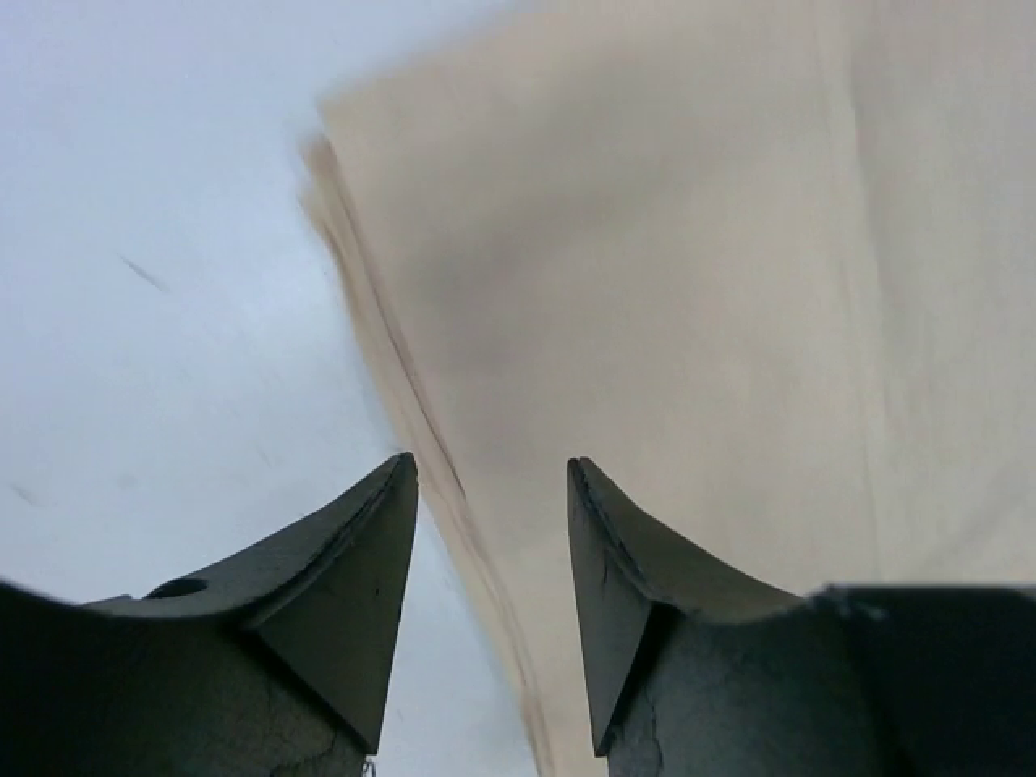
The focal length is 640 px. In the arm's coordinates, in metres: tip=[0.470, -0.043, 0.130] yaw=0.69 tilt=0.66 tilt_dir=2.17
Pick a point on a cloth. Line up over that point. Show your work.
Cloth: pixel (706, 246)
Spot straight below the gripper: (487, 372)
Offset right in the picture ≈ 0.089 m
Offset up in the picture ≈ 0.051 m
Picture right, in the arm's axes = (cos(yaw), sin(yaw)) = (cos(0.69), sin(0.69)) = (0.771, 0.637)
Picture up, in the arm's axes = (-sin(yaw), cos(yaw)) = (-0.637, 0.771)
Move = offset right × picture right + offset up × picture up = 0.089 × (0.771, 0.637) + 0.051 × (-0.637, 0.771) = (0.036, 0.096) m
New position = tip + move = (0.470, -0.043) + (0.036, 0.096) = (0.506, 0.053) m
Length of the move = √(0.036² + 0.096²) = 0.103 m
Lined up before the move (within 0.02 m)? 0.103 ≥ 0.02, so no
